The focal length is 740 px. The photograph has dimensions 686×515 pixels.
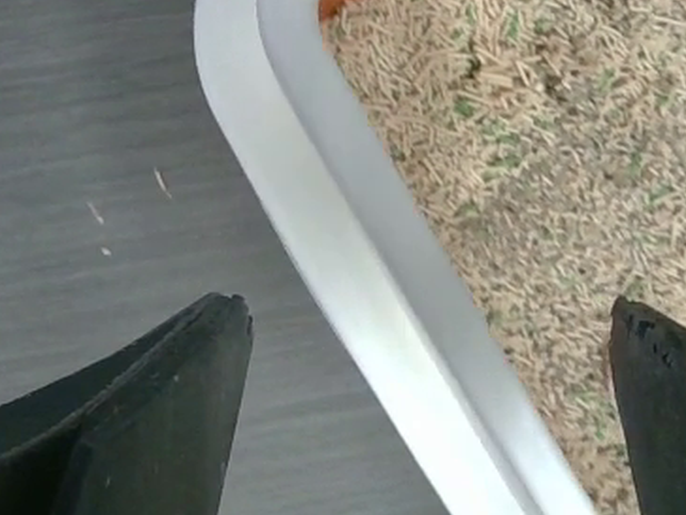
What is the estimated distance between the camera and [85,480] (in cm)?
8.5

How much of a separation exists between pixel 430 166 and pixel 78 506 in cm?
23.9

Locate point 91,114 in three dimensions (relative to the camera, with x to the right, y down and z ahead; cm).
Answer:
(-10.4, -6.0, 32.3)

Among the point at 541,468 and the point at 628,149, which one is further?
the point at 628,149

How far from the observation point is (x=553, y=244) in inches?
12.59

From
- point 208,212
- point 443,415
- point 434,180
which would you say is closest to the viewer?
point 443,415

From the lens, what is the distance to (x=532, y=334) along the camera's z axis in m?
0.32

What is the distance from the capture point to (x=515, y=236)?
0.32 m

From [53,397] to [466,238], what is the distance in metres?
0.24

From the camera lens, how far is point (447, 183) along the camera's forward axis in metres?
0.31

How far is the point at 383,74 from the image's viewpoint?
28.8cm

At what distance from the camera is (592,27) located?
289 millimetres

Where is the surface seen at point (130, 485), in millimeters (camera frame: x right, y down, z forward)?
(-26, 28, 97)

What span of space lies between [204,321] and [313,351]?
22.0 centimetres

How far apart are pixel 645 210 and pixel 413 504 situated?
17.7 cm

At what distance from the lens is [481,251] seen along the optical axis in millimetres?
318

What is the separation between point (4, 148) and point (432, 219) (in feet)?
0.59

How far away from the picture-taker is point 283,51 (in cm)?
18.3

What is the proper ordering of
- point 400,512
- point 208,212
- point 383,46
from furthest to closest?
point 400,512 > point 208,212 > point 383,46

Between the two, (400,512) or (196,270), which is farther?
(400,512)

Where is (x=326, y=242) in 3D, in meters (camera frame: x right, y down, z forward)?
(-0.003, -0.004, 0.188)

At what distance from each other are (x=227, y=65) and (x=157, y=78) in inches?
5.68

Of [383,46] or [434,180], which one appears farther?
[434,180]
